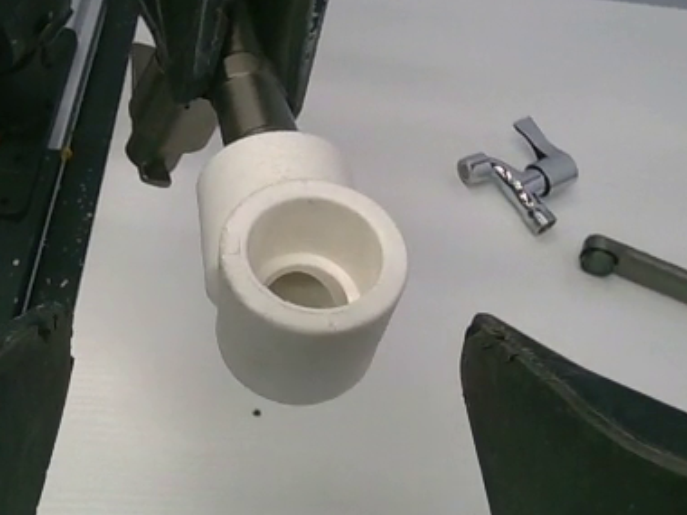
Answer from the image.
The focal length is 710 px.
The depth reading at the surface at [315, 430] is 0.433 m.
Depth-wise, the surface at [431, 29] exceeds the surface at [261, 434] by 0.246 m.
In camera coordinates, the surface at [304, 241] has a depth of 0.136 m.
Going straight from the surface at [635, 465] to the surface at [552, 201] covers 0.516 m.
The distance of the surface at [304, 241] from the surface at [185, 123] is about 0.106 m.
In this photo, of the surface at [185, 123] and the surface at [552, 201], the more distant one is the surface at [552, 201].
